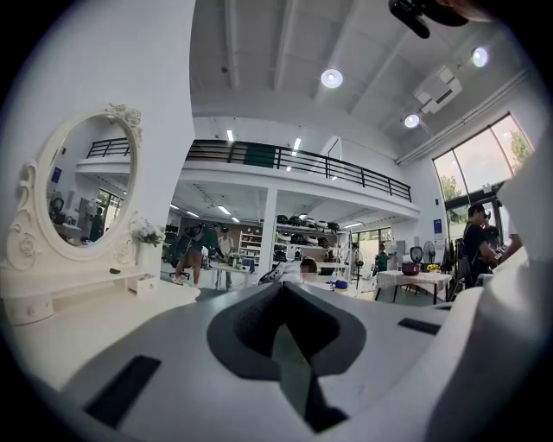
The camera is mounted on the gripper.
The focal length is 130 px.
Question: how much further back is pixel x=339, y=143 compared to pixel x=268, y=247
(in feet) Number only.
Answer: 4.5

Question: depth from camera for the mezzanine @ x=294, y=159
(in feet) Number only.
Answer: 11.1

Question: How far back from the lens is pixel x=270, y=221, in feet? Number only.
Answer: 9.0

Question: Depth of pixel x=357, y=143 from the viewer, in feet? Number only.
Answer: 13.2

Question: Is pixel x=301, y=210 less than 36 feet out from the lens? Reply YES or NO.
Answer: YES

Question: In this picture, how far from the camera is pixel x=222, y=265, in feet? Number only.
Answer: 9.0

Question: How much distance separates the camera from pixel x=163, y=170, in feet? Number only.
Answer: 2.4

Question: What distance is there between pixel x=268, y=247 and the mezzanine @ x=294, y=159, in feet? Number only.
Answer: 8.0

